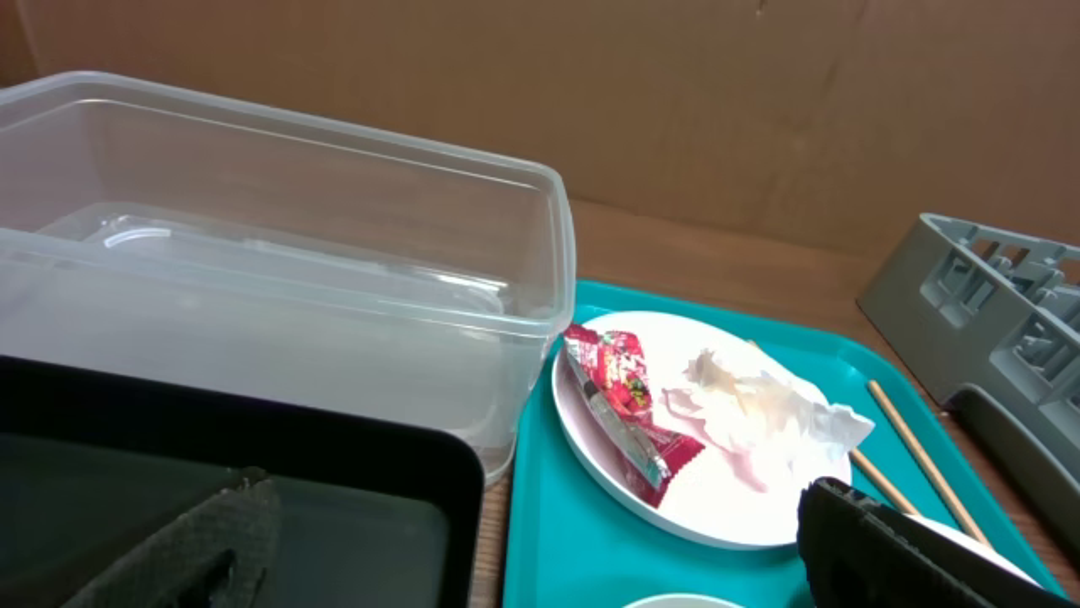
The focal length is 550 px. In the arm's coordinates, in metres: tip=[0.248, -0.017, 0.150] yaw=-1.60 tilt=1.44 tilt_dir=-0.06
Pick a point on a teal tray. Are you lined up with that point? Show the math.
Teal tray: pixel (591, 558)
Where the gripper would land if lowered straight down: below the image
Error right in the image ≈ 0.062 m
Error up in the image ≈ 0.089 m
Image right, in the arm's axes = (cos(yaw), sin(yaw)) = (cos(-1.60), sin(-1.60)) = (-0.029, -1.000)
Image up, in the arm's axes = (-sin(yaw), cos(yaw)) = (1.000, -0.029)
Move = error right * image right + error up * image up = 0.062 * (-0.029, -1.000) + 0.089 * (1.000, -0.029) = (0.087, -0.065) m
Target = tip + move = (0.248, -0.017) + (0.087, -0.065) = (0.335, -0.082) m
Length of the move = sqrt(0.087^2 + (-0.065)^2) = 0.109 m
Lined up (within 0.02 m)? 0.109 >= 0.02, so no
